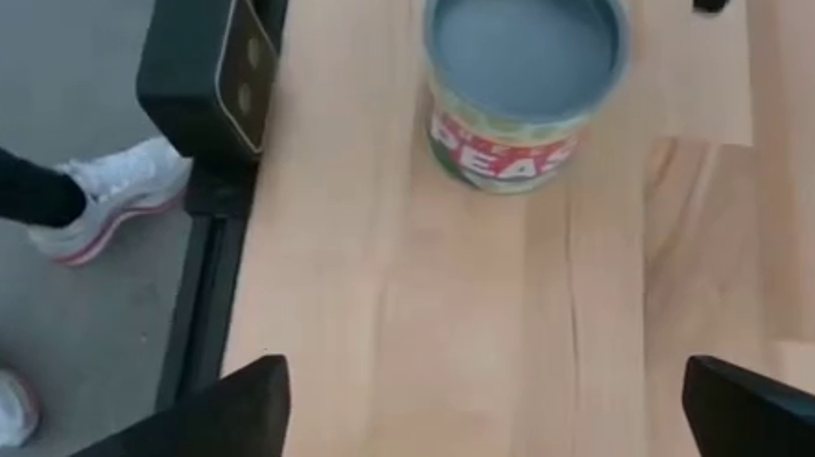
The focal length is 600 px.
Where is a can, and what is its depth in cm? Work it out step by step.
Position in the image: (524, 15)
Endpoints: (432, 70), (622, 70)
Apparent size = 622 - 432 = 190 px
Real size ≈ 5.8 cm
Depth = focal length · real size / apparent size = 600 · 5.8 / 190 = 18.3 cm
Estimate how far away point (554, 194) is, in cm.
23.2
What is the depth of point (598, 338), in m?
0.218
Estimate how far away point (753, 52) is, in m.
0.252
